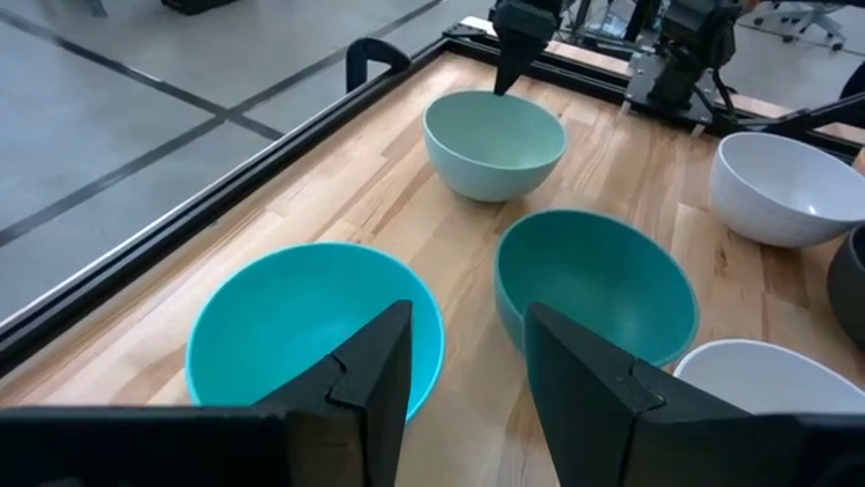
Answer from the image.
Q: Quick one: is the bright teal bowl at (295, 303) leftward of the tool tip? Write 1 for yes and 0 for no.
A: 1
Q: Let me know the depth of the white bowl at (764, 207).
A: About 41.8 cm
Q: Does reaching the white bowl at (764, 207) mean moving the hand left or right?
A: Right
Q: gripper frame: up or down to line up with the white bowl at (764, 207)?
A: Down
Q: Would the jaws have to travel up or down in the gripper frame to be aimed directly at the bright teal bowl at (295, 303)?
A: Down
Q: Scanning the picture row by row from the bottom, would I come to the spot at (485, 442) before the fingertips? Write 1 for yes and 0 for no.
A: 1
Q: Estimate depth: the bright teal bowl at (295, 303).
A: About 31.3 cm
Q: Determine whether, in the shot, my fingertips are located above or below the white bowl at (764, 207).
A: Below
